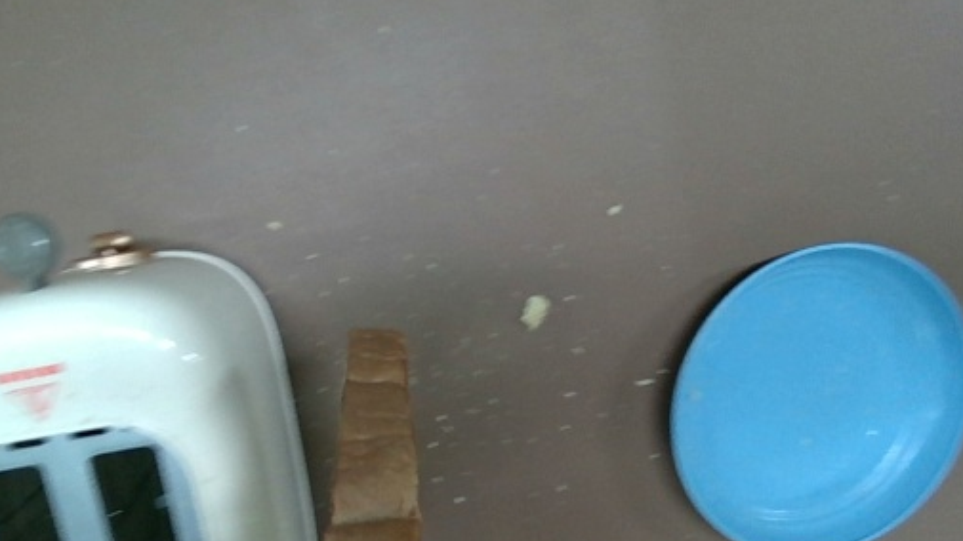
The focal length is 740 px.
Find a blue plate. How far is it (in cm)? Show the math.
Pixel: (824, 400)
Edges: (706, 517), (941, 283)
Apparent size = sqrt((941 - 706)**2 + (517 - 283)**2) = 332 px
Actual size ~ 19.8 cm
Distance from the camera = focal length * actual size / apparent size = 740 * 19.8 / 332 = 44.1 cm
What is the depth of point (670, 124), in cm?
42.5
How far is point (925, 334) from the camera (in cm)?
45.8
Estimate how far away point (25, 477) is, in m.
0.286
